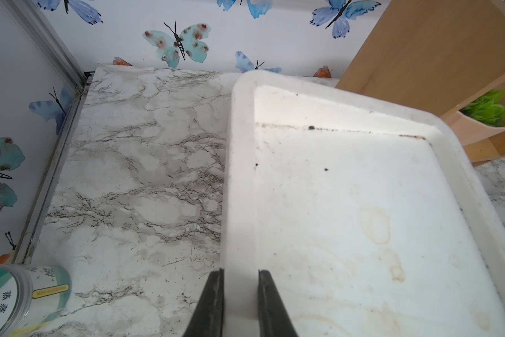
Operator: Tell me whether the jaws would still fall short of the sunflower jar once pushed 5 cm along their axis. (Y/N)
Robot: Y
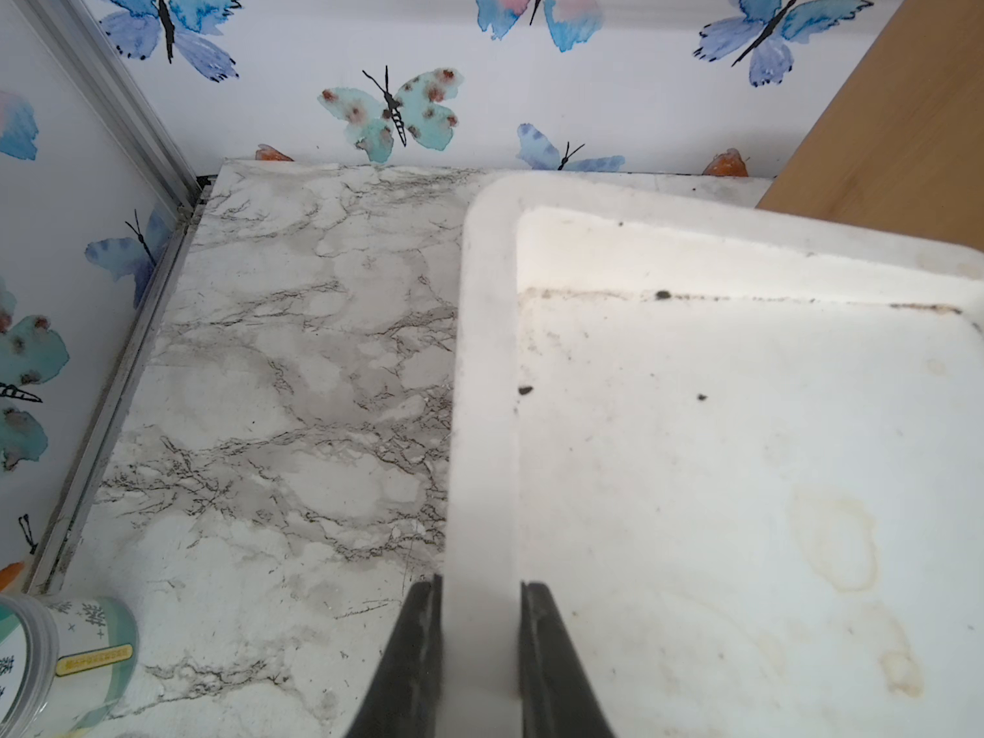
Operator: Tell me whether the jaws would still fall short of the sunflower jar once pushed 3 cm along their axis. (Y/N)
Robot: Y
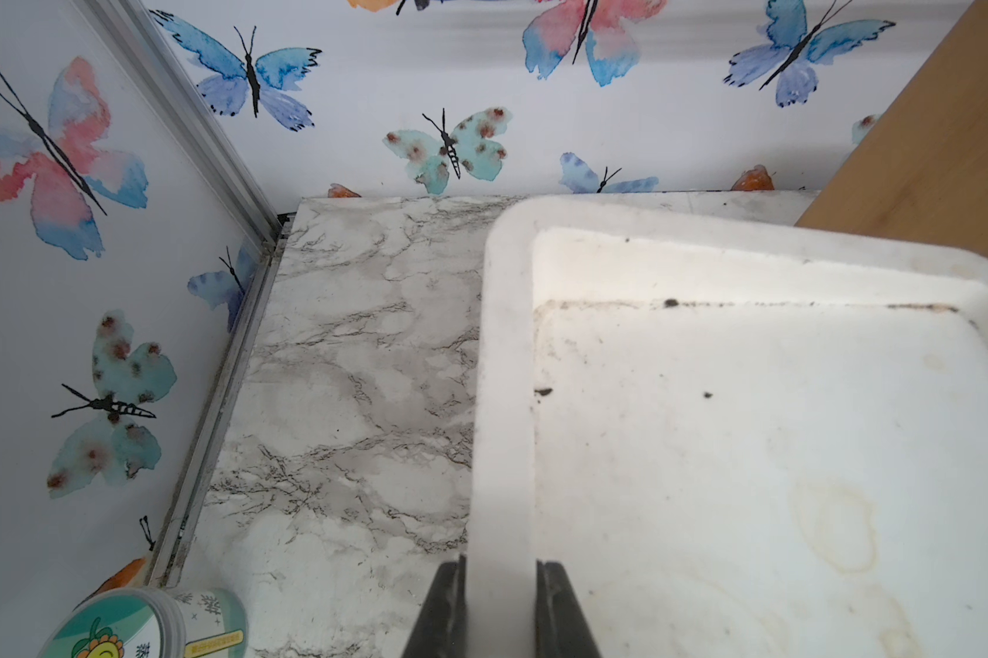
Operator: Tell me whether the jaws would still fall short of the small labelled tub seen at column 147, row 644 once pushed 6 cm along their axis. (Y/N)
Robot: Y
